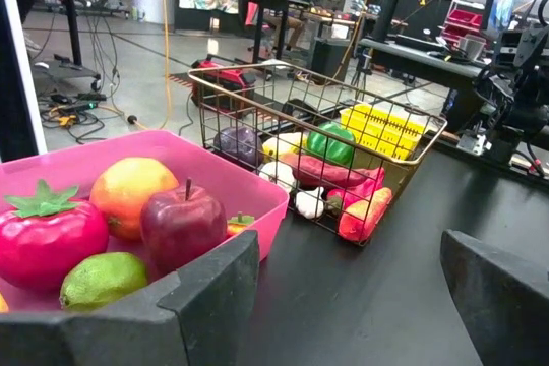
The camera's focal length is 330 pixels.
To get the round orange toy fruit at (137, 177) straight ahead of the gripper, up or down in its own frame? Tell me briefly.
Shift down.
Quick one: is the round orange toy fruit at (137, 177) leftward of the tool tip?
yes
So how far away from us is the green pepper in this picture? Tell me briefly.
The depth of the green pepper is 44.3 cm.
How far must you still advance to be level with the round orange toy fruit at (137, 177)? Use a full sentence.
The approach depth from the fingertips to the round orange toy fruit at (137, 177) is about 16.9 cm.
